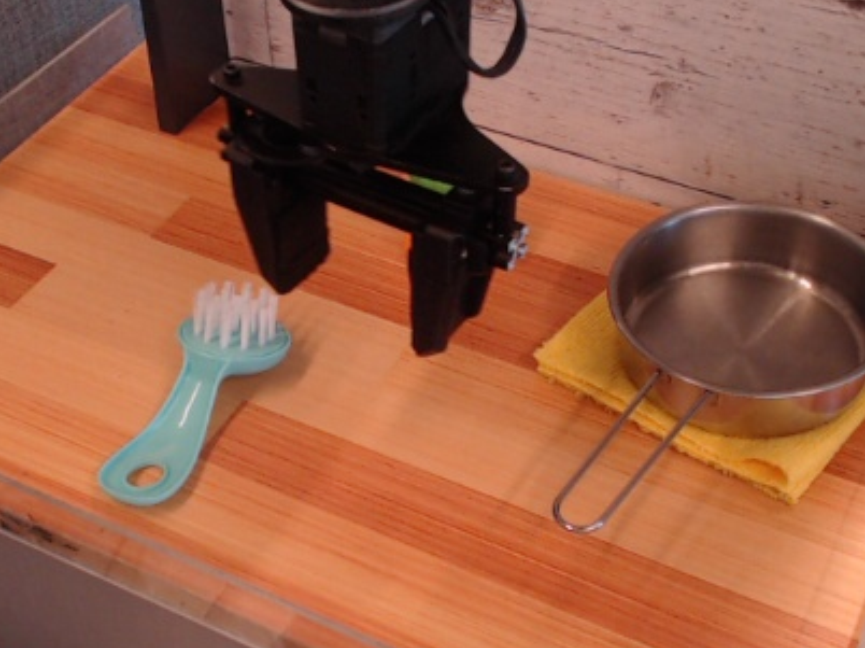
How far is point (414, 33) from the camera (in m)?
0.340
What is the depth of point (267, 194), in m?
0.383
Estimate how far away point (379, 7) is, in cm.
31.8
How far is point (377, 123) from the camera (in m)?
0.344
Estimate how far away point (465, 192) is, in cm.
35.6
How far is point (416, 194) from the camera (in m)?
0.367
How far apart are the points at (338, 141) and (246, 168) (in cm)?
3.8
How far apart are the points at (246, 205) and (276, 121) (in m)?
0.032
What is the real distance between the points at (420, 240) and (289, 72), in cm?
6.9
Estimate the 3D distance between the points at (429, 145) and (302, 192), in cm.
6.3
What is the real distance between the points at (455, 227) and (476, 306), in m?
0.049
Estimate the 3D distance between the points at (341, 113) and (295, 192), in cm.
5.2
